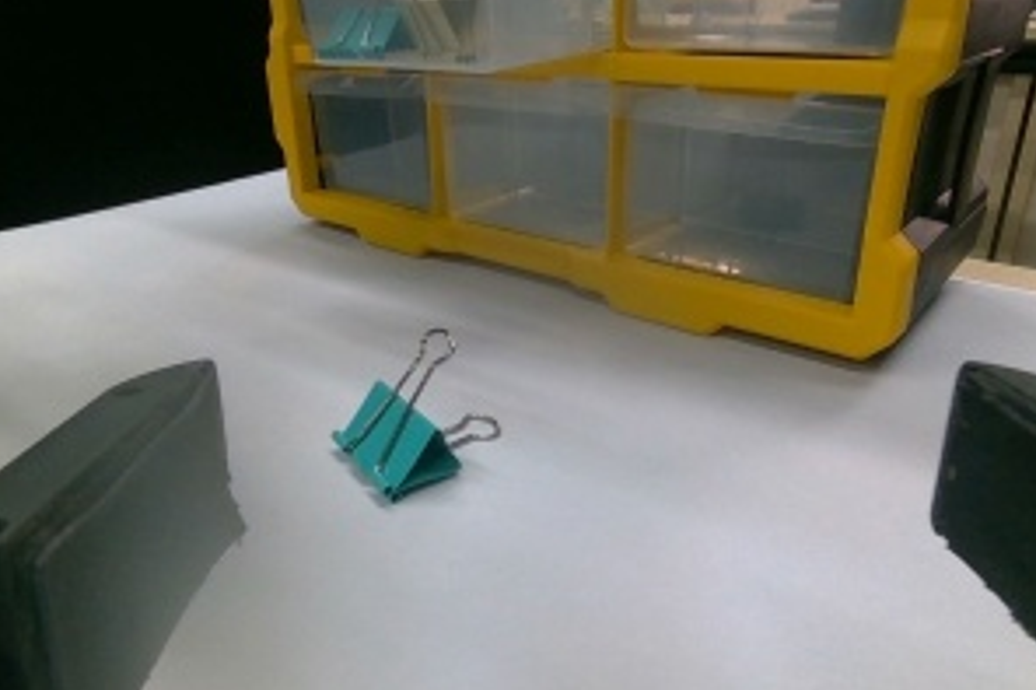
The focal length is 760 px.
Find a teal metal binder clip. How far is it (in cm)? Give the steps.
Location: (400, 450)
Edge pixels: (394, 389), (460, 465)
Size in pixels = sqrt((460 - 394)^2 + (465 - 389)^2) = 101 px
Actual size: about 3.5 cm
Distance = focal length * actual size / size in pixels = 760 * 3.5 / 101 = 26.3 cm
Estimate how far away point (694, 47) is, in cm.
32.0
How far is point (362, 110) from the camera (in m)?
0.477
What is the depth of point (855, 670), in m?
0.178
